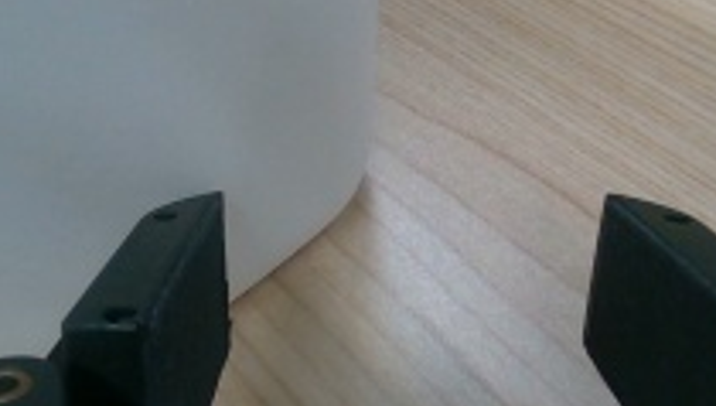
Out of point <315, 104> and point <663, 390>, closest to the camera is point <663, 390>.
The camera is separated from point <250, 267> by 0.136 m.
Point <458, 83> has a depth from the camera of 0.167 m.
Straight-line distance, point <458, 83> to point <206, 141>: 0.078 m.
Measured from the camera, point <673, 32> is 0.174 m away.
Along the camera's viewing axis, point <243, 264> is 0.134 m out.
Relative to the camera, point <206, 141> sits at a depth of 0.106 m.
